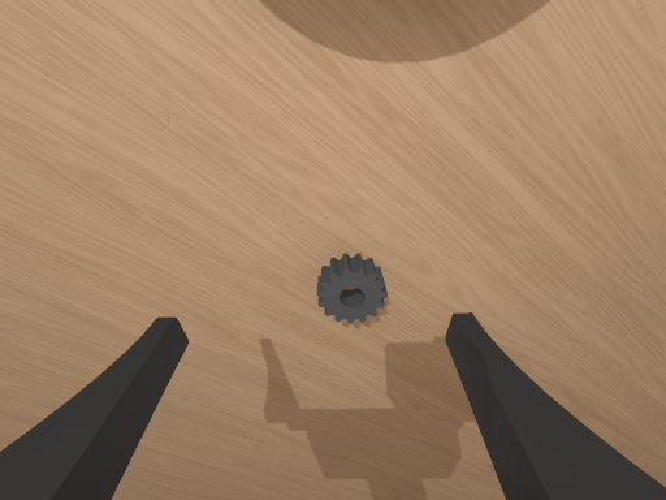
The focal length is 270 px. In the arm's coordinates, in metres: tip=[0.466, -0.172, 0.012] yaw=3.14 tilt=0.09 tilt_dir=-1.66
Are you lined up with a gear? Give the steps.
Gear: at (354, 297)
Going straight down, the gripper lands at: (320, 254)
Gap right in the image ≈ 0.020 m
Gap up in the image ≈ -0.027 m
Image right, in the arm's axes = (cos(yaw), sin(yaw)) = (cos(3.14), sin(3.14)) = (-1.000, 0.002)
Image up, in the arm's axes = (-sin(yaw), cos(yaw)) = (-0.002, -1.000)
Move = gap right × image right + gap up × image up = 0.020 × (-1.000, 0.002) + (-0.027) × (-0.002, -1.000) = (-0.020, 0.027) m
Goal = tip + move = (0.466, -0.172) + (-0.020, 0.027) = (0.446, -0.145) m
Distance to move = √((-0.020)² + 0.027²) = 0.034 m
Lined up (within 0.02 m)? 0.034 ≥ 0.02, so no
